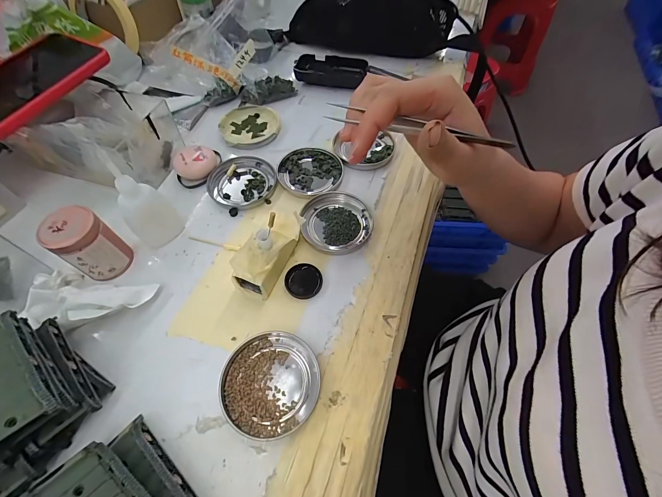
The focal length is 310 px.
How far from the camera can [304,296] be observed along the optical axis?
0.295 metres

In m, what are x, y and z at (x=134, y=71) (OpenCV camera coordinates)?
(-0.304, -0.273, 0.475)

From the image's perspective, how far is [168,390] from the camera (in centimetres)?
25.2

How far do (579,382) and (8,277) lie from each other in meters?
0.466

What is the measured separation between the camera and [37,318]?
0.903 ft

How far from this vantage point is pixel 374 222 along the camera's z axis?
0.342 metres

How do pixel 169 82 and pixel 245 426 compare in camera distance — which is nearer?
pixel 245 426

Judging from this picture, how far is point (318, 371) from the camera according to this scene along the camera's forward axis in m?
0.260

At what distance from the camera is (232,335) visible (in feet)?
0.903

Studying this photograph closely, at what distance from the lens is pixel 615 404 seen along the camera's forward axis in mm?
171

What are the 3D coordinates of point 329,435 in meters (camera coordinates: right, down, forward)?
(-0.001, 0.143, 0.234)

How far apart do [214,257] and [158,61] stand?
37.4 cm

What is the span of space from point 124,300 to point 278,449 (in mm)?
185

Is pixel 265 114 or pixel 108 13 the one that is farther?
pixel 108 13

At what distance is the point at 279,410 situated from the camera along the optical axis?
24.4cm

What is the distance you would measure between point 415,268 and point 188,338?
22.4 cm

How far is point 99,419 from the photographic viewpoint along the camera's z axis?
241mm

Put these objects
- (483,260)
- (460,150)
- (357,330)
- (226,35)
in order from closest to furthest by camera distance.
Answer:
(460,150) → (357,330) → (226,35) → (483,260)

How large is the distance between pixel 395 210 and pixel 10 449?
36.0 centimetres

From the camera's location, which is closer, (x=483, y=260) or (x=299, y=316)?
(x=299, y=316)

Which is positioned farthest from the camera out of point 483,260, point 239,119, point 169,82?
point 483,260

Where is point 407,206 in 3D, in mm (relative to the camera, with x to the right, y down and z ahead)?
(88, -47, 349)

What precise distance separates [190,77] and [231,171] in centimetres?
19.3
